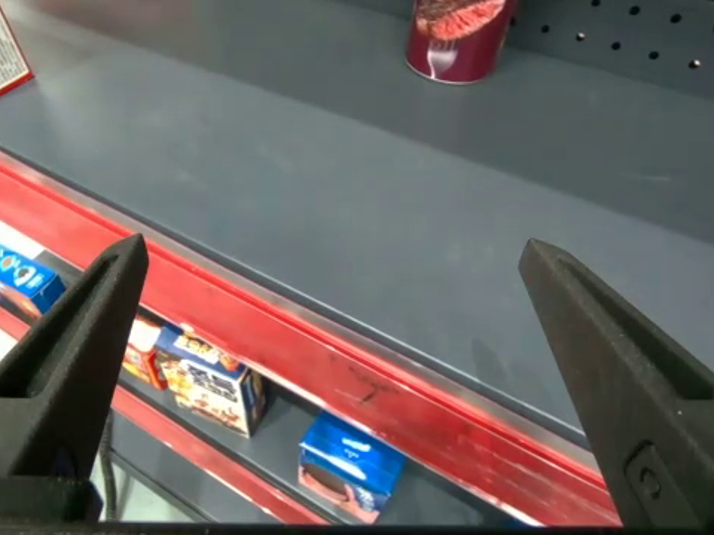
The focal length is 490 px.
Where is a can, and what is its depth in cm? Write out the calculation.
Position in the image: (458, 27)
Endpoints: (408, 42), (503, 42)
Size in the image = 503 - 408 = 95 px
Real size ≈ 7.0 cm
Depth = focal length · real size / size in the image = 490 · 7.0 / 95 = 36.1 cm
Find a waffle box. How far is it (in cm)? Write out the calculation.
Position in the image: (217, 387)
Endpoints: (158, 356), (263, 409)
Size in the image = √((263 - 158)² + (409 - 356)²) = 118 px
Real size ≈ 14.2 cm
Depth = focal length · real size / size in the image = 490 · 14.2 / 118 = 59.0 cm
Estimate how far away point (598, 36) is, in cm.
38.0
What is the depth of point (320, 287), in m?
0.260
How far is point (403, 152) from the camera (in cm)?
32.8
